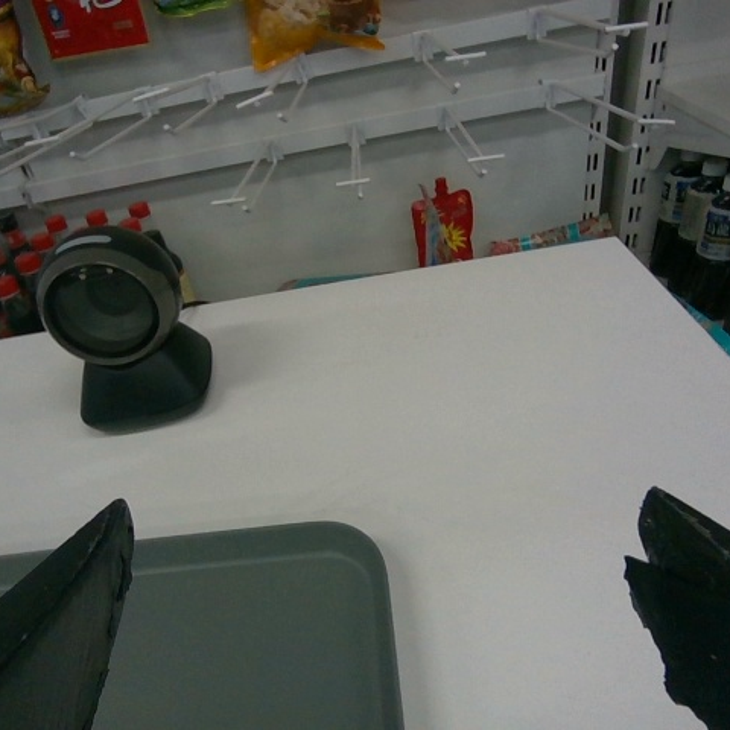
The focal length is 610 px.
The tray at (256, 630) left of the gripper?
yes
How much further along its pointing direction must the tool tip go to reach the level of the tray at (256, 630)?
approximately 118 mm
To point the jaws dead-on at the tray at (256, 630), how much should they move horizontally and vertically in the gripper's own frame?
left 41 mm / down 189 mm
